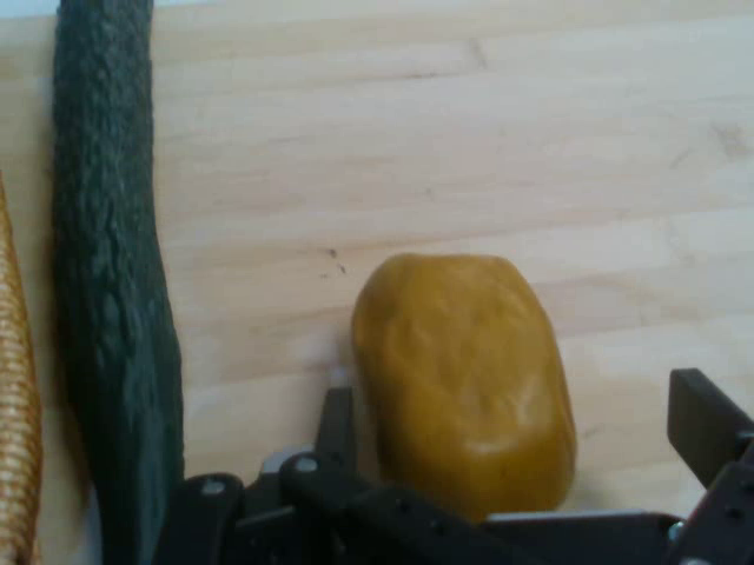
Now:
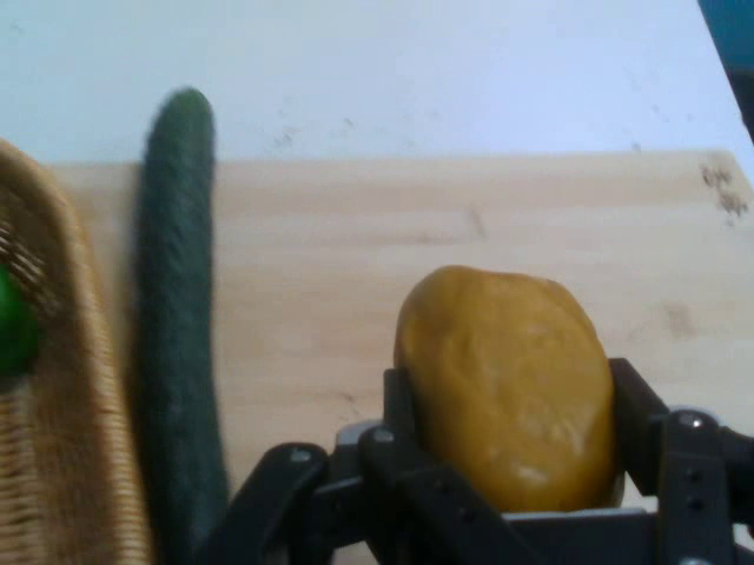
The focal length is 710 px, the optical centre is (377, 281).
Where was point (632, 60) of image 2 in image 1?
out of view
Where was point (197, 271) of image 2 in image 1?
[129, 107]
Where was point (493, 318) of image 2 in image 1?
moved
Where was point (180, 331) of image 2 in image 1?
[108, 172]
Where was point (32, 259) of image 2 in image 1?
out of view
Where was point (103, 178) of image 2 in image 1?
[22, 32]
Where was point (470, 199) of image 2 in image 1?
[467, 29]
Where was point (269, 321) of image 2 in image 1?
[228, 174]
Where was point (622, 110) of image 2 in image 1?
out of view
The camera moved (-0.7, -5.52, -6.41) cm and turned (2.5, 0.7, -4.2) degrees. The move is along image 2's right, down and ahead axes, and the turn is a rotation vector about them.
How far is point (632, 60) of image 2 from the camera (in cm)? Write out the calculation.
Same point in image 1: out of view, so can't triangulate
Depth by eye ≈ 51.3 cm
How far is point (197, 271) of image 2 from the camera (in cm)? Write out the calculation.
Same point in image 1: (129, 107)
Lens distortion: small
Without the rotation = (129, 107) rotated by (-2.5, -0.7, 4.2) degrees = (134, 121)
Shift in y = 121 - 271 = -150 px
Pixels from centre = 121 - 281 = -160 px
Depth = (focal length × move down - pixels from centre × move ahead) / shift = (710 × (-5.52) - (-160) × (-6.41)) / (-150) = (-3919.2 - 1025.6) / (-150) = -4944.8 / (-150) = 33.0 cm
